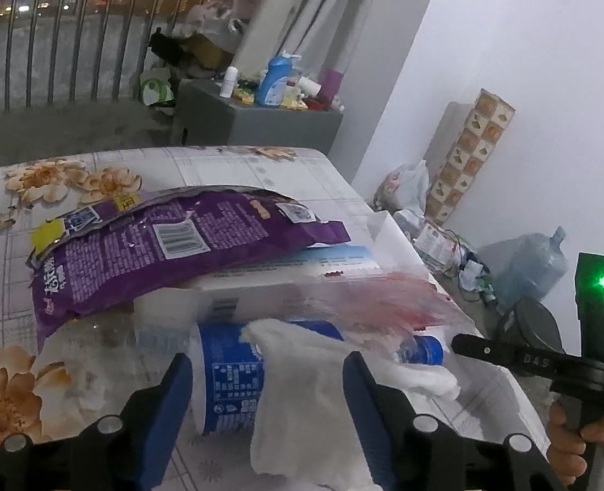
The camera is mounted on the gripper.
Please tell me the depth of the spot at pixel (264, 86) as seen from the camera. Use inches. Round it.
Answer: 39in.
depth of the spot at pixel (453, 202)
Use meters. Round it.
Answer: 1.61m.
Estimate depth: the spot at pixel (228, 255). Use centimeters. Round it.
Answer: 18cm.
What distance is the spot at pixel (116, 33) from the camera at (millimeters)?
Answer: 1569mm.
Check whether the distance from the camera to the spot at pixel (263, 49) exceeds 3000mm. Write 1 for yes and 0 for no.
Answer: 0
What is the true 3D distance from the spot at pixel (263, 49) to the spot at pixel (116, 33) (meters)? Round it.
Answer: 1.18m.
